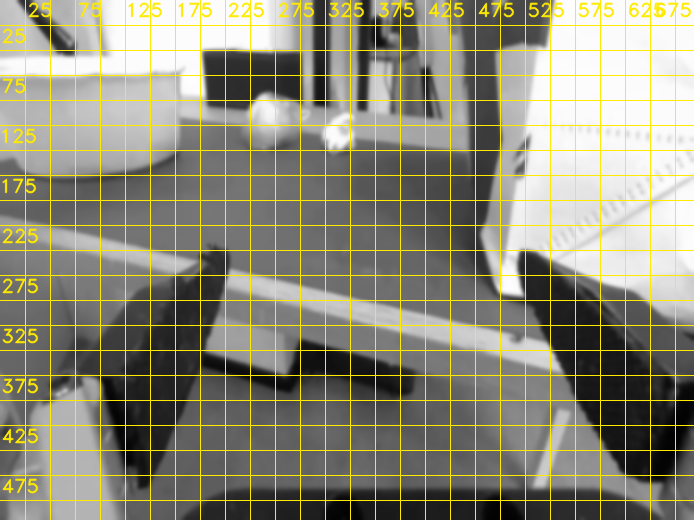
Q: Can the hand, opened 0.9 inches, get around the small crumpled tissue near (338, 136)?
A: Nope.
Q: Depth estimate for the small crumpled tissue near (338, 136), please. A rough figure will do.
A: About 22 inches.
